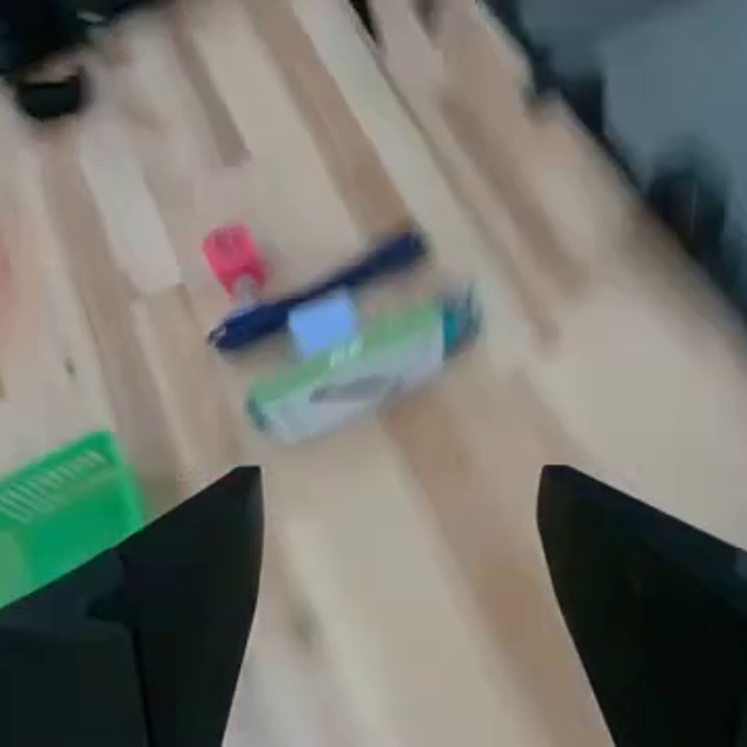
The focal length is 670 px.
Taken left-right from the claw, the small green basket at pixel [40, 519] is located 21.7 cm left.
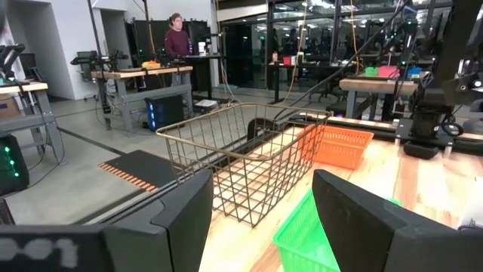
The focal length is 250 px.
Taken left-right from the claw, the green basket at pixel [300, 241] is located 6.3 cm right.
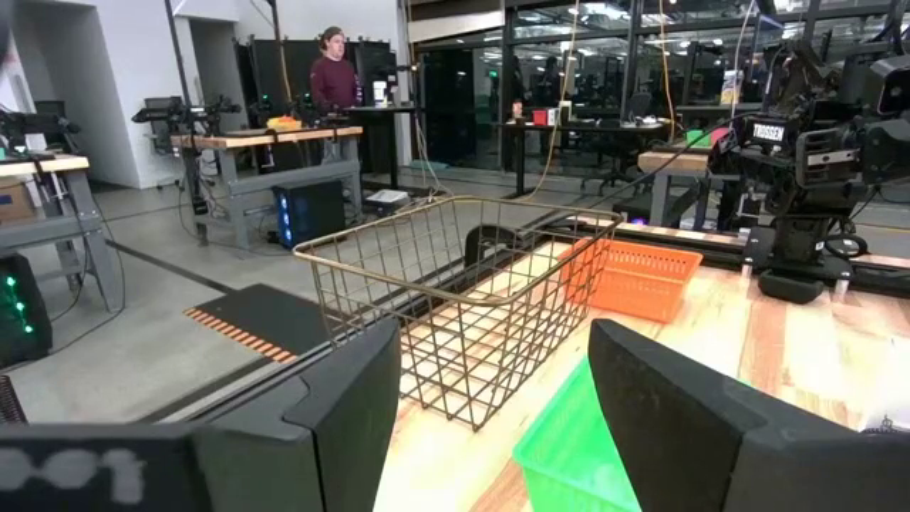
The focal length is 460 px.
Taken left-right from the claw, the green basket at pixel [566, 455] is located 6.4 cm right.
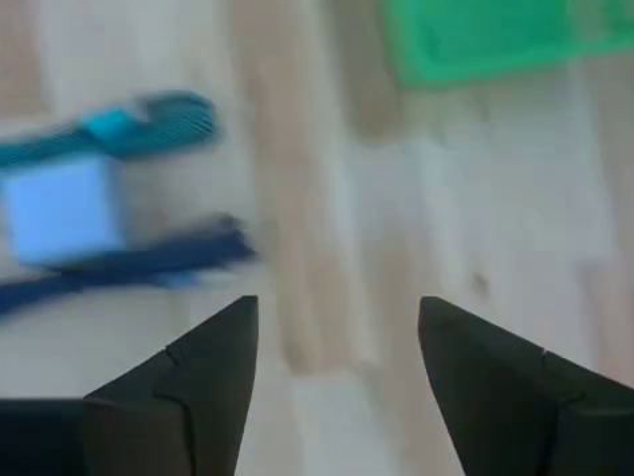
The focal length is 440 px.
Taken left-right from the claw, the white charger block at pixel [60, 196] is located 10.9 cm left.
